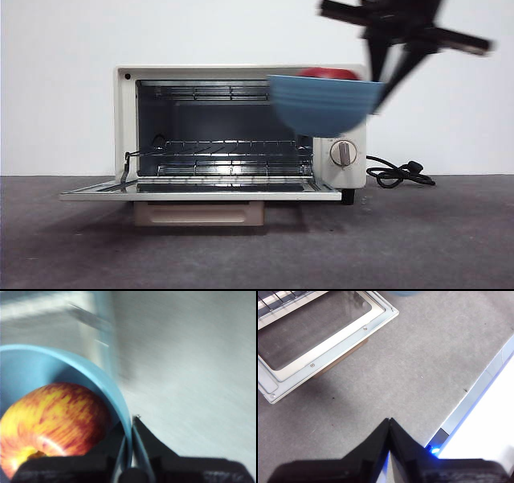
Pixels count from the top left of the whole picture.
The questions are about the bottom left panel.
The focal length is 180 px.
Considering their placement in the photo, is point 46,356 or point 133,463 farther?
point 46,356

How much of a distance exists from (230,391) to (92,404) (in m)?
0.18

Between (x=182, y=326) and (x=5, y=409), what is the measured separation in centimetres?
20.9

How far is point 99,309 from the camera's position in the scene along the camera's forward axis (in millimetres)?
250

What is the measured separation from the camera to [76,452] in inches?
4.15

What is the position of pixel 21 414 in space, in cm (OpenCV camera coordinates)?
(-6.7, 1.7, 11.0)

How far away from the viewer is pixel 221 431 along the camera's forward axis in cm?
23.7

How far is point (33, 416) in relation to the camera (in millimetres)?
109

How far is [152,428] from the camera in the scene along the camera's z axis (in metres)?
0.26

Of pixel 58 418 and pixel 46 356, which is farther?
pixel 46 356

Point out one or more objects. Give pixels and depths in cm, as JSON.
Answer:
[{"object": "red-yellow apple", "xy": [52, 423], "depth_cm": 10.7}, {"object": "bowl", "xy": [100, 383], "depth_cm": 10.0}]

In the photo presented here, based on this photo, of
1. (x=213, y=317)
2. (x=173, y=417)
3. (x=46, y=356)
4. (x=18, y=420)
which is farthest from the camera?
(x=173, y=417)

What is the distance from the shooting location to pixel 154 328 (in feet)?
0.77

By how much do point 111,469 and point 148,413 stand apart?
19.8 centimetres

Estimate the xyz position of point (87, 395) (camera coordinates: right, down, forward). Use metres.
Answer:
(-0.031, 0.007, 0.130)

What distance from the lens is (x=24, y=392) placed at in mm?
153

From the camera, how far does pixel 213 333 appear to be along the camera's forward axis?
0.720 ft

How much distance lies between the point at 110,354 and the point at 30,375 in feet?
0.42
